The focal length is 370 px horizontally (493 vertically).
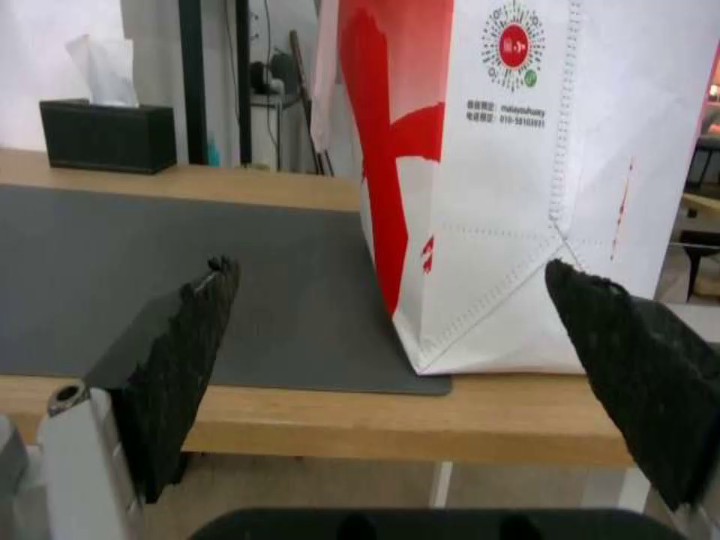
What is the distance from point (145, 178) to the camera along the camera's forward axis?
2.385ft

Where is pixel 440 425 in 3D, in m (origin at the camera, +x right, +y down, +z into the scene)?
(0.060, 0.089, 0.280)

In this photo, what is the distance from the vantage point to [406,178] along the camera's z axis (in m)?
0.28

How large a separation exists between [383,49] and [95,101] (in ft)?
2.49

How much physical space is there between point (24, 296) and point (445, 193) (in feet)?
1.39

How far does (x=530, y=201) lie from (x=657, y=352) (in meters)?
0.20

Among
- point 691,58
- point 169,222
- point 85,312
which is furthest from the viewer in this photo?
point 169,222

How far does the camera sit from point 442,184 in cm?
27.4

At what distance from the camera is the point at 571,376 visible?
1.085 ft

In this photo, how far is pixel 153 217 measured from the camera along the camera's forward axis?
56.8 centimetres

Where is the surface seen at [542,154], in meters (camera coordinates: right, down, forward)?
(0.133, -0.064, 0.268)

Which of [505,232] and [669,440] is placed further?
[505,232]

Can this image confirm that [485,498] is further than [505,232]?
Yes

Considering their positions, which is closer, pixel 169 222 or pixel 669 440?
pixel 669 440

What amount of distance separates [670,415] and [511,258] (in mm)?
209

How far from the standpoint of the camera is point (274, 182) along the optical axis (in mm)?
792

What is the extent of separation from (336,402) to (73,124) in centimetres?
74.7

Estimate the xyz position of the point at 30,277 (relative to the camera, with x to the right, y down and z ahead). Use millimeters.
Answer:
(-365, 6, 400)

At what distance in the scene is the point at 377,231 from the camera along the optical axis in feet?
1.03

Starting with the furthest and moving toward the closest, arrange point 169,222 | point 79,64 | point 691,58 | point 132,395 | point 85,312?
1. point 79,64
2. point 169,222
3. point 85,312
4. point 691,58
5. point 132,395

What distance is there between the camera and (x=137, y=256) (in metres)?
0.46

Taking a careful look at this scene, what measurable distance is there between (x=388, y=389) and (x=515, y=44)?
21.7 centimetres

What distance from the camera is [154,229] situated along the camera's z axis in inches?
20.97
